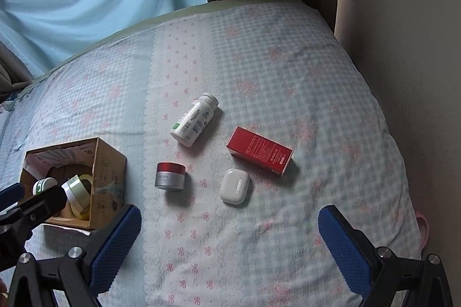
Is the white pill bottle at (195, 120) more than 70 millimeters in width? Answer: No
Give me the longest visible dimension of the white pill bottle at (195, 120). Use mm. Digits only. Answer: 110
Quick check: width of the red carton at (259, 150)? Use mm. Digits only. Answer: 46
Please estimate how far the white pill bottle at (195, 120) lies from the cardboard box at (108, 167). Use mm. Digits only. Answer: 186
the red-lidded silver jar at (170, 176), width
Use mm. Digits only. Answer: 51
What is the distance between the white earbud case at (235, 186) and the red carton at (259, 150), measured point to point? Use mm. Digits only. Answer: 70
